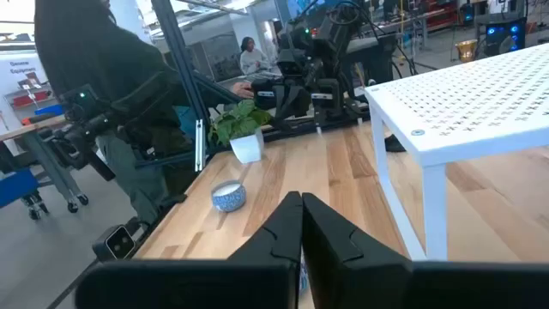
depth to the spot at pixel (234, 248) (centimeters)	39.2
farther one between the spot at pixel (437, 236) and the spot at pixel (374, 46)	spot at pixel (374, 46)
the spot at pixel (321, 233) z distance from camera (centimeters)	7.1
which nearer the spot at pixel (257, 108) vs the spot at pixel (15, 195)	spot at pixel (257, 108)
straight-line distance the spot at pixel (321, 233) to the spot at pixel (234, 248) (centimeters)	34.6
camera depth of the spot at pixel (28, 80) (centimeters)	316.5
